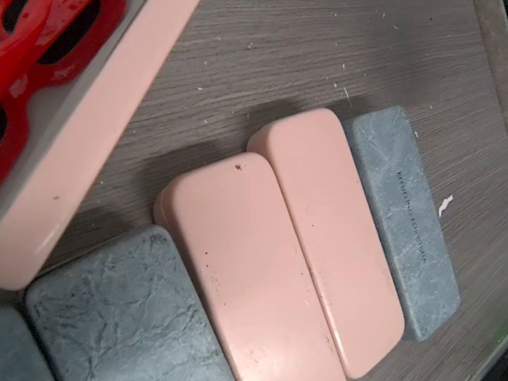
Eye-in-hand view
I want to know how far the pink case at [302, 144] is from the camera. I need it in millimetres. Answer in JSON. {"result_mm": 233}
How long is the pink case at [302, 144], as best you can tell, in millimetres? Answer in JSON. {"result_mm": 160}
